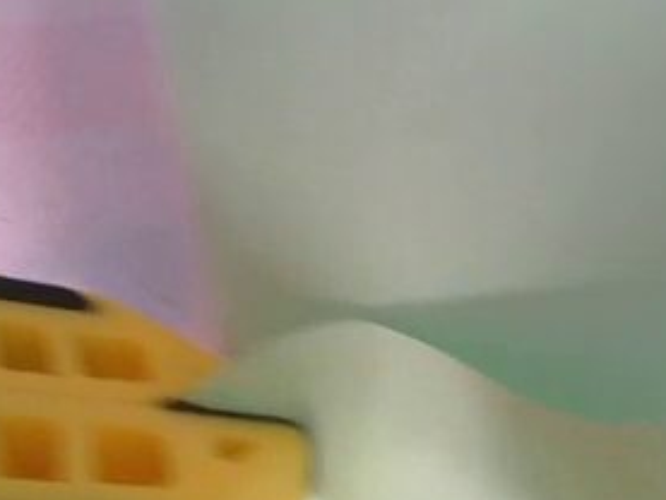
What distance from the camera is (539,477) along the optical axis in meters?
0.105

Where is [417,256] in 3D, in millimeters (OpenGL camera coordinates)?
(10, -1, -113)

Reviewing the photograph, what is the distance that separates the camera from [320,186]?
124 millimetres

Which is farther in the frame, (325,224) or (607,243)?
(325,224)

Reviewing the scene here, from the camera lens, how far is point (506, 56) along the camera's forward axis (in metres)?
0.097

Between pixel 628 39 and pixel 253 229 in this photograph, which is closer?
pixel 628 39

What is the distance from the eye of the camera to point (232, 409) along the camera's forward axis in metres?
0.130

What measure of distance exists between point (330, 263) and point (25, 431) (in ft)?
0.143

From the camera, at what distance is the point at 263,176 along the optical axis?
133mm

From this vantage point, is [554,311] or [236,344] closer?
[554,311]

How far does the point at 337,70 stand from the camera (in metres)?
0.117

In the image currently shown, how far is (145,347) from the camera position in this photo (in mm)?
134

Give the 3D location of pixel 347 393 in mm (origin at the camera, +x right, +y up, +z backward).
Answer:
(2, -19, -127)

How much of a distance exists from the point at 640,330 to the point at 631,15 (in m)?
0.030

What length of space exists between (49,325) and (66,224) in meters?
0.060

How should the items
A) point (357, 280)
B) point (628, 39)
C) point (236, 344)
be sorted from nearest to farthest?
point (628, 39) < point (357, 280) < point (236, 344)

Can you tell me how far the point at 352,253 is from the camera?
0.122 metres

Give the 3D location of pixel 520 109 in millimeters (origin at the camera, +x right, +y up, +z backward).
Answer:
(19, 14, -97)

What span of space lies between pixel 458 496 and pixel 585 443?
0.022 meters

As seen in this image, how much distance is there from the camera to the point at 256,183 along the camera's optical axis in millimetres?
135

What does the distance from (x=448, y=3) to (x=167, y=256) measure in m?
0.075

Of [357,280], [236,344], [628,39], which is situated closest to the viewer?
[628,39]
